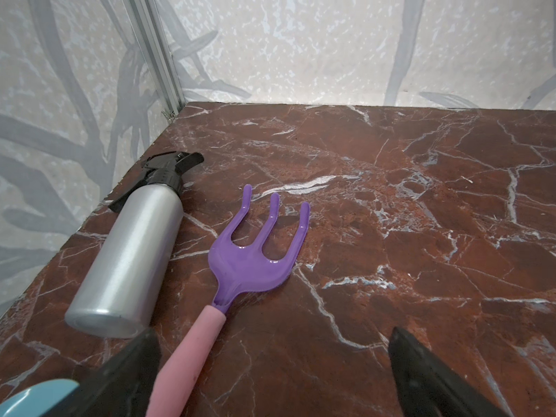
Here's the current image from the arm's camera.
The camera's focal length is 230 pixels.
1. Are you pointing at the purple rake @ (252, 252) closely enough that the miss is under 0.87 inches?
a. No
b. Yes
a.
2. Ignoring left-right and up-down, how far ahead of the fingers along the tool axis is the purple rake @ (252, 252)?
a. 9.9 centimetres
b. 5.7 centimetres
a.
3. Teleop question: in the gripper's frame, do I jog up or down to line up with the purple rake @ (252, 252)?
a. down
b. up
a.
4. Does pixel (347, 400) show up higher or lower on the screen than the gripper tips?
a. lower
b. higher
a.
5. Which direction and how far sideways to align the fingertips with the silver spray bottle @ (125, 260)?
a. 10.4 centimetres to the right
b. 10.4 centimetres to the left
b.
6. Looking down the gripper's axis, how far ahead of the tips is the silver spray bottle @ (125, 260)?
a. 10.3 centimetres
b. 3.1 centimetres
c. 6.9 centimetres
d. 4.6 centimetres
c.
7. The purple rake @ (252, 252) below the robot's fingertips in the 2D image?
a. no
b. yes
a.
